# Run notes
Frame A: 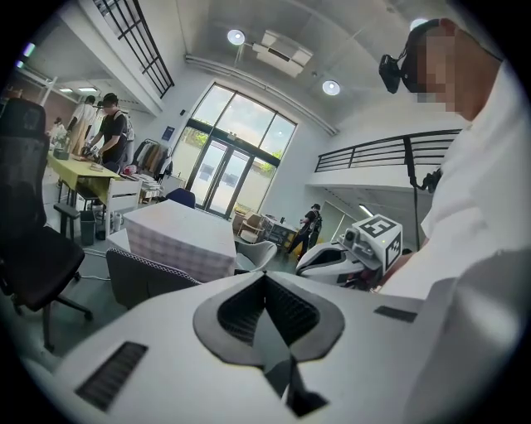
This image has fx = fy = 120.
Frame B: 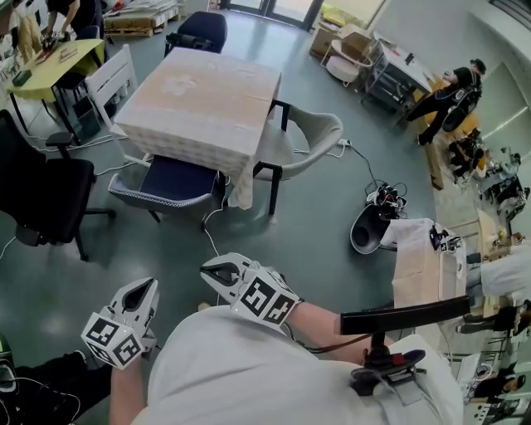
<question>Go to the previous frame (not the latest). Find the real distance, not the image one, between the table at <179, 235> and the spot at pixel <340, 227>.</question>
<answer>6.1 meters.</answer>
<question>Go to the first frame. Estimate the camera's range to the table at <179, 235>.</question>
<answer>0.6 meters.</answer>
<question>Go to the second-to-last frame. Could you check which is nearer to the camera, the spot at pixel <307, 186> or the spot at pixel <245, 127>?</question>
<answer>The spot at pixel <245, 127>.</answer>
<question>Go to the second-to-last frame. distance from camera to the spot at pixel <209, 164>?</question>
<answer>3.8 meters.</answer>
